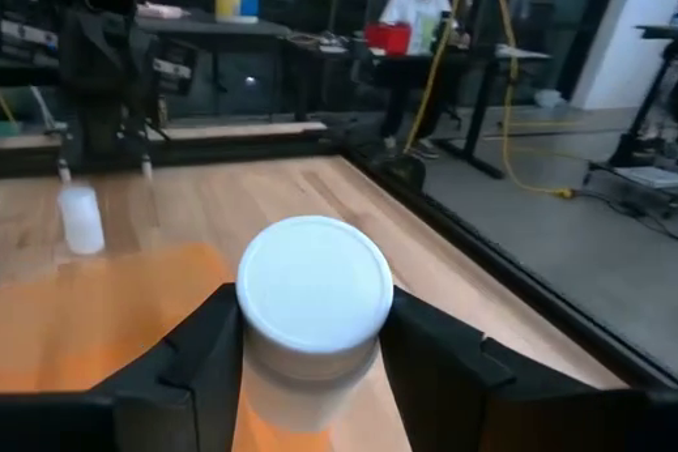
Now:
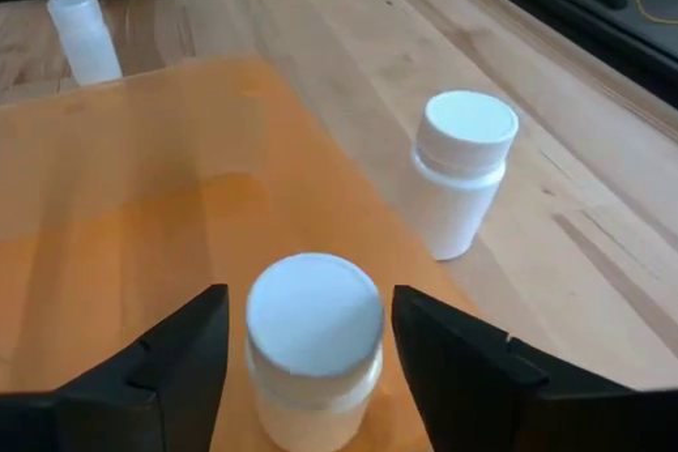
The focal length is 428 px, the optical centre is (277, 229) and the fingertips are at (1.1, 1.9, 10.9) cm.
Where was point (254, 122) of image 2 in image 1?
[203, 286]
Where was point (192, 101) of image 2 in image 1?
[163, 272]
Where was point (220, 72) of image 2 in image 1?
[183, 254]
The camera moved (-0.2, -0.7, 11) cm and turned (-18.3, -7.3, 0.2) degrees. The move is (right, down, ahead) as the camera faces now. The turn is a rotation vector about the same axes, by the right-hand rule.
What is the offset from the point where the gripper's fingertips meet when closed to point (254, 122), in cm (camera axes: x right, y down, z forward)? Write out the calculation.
Same point in image 1: (203, 286)
Lens distortion: small
With the camera's turn undone = (203, 286) rotated by (18.3, 7.3, -0.2) degrees = (258, 148)
Parallax in y = 148 - 122 = 26 px
Pixels from centre = 148 - 229 = -81 px
Depth = (focal length · move down - pixels from centre · move ahead) / parallax = (428 · (-0.7) - (-81) · 11) / 26 = (-299.6 - (-891)) / 26 = 591.4 / 26 = 22.7 cm
Right of the camera = (x - centre x) · depth / focal length = (254 - 277) · 22.7 / 428 = -1.2 cm
Down from the camera = (y - centre y) · depth / focal length = (122 - 229) · 22.7 / 428 = -5.7 cm
Offset = (right, down, depth) - fingertips = (-1.2, -5.7, 22.7) - (1.1, 1.9, 10.9) = (-2.3, -7.6, 11.8) cm
Between the fingers? no
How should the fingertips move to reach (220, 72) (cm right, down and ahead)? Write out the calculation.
Same point in image 1: (183, 254)
Lens distortion: small
With the camera's turn undone = (183, 254) rotated by (18.3, 7.3, -0.2) degrees = (237, 116)
Parallax in y = 116 - 72 = 44 px
Pixels from centre = 116 - 229 = -113 px
Depth = (focal length · move down - pixels from centre · move ahead) / parallax = (428 · (-0.7) - (-113) · 11) / 44 = (-299.6 - (-1243)) / 44 = 943.4 / 44 = 21.4 cm
Right of the camera = (x - centre x) · depth / focal length = (220 - 277) · 21.4 / 428 = -2.9 cm
Down from the camera = (y - centre y) · depth / focal length = (72 - 229) · 21.4 / 428 = -7.8 cm
Offset = (right, down, depth) - fingertips = (-2.9, -7.8, 21.4) - (1.1, 1.9, 10.9) = (-4.0, -9.7, 10.5) cm
Between the fingers? no
